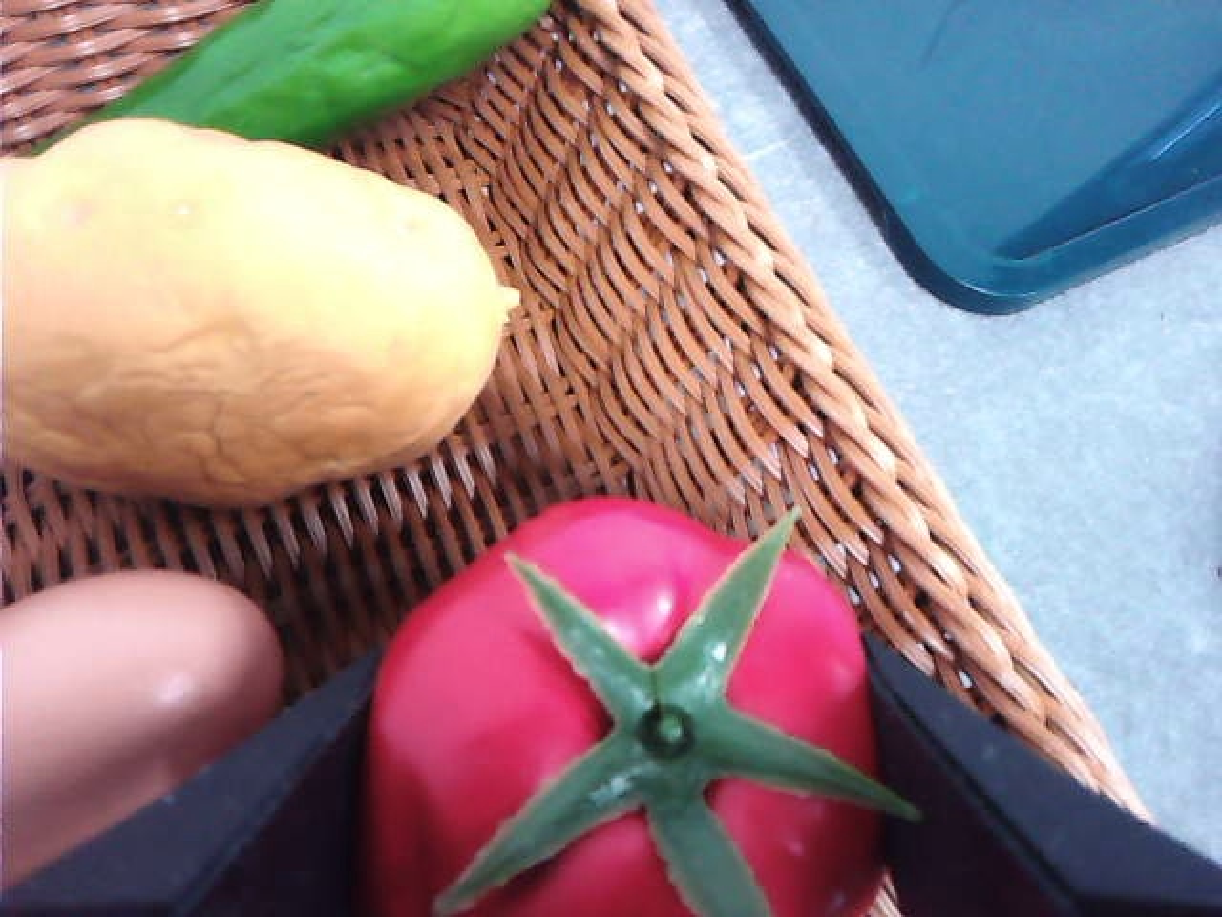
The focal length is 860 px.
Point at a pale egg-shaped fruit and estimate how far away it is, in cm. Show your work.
Pixel: (249, 323)
Endpoints: (221, 505), (273, 142)
Span in the image = √((273 - 221)² + (505 - 142)²) = 367 px
Actual span ≈ 6.2 cm
Distance = focal length × actual span / span in the image = 860 × 6.2 / 367 = 14.5 cm
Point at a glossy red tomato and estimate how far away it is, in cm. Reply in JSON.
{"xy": [485, 711], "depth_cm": 10.2}
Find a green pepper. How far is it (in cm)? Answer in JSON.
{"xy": [298, 71], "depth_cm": 17.1}
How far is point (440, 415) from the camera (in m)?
0.16
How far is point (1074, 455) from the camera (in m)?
0.22
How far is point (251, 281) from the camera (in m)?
0.13
